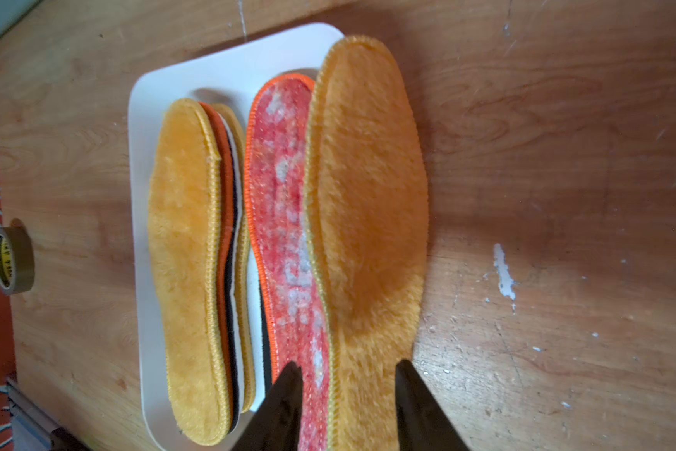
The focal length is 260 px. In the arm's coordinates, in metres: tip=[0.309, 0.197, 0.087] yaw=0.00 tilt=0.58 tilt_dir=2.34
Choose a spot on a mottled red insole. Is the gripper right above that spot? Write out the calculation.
Mottled red insole: pixel (276, 131)
Going straight down, the gripper lands at: (361, 358)
Gap right in the picture ≈ -0.069 m
Gap up in the picture ≈ 0.100 m
Picture right, in the arm's axes = (cos(yaw), sin(yaw)) = (cos(0.00), sin(0.00)) = (1.000, 0.000)
Picture up, in the arm's axes = (-sin(yaw), cos(yaw)) = (0.000, 1.000)
Move = gap right × picture right + gap up × picture up = -0.069 × (1.000, 0.000) + 0.100 × (0.000, 1.000) = (-0.069, 0.100) m
Target = tip + move = (0.309, 0.197) + (-0.069, 0.100) = (0.240, 0.297) m
Distance to move = √((-0.069)² + 0.100²) = 0.121 m
Lined up (within 0.02 m)? 0.121 ≥ 0.02, so no
